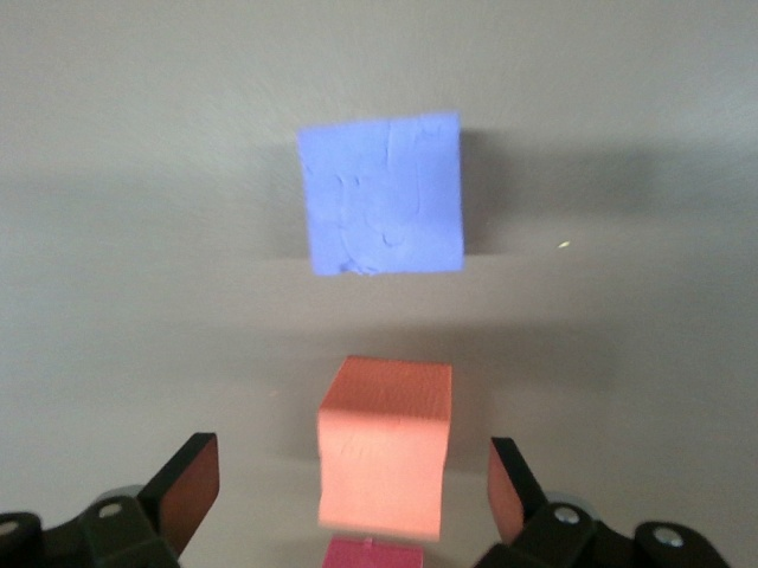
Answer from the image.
The longest measurement of the orange block near [385, 454] is around 0.086m.
For the orange block near [385, 454], the width is 0.060m.
Between the orange block near [385, 454] and the purple cube near [381, 195], the more distant from the lens is the orange block.
The segment joining the orange block near [385, 454] and the purple cube near [381, 195] has a length of 0.117m.
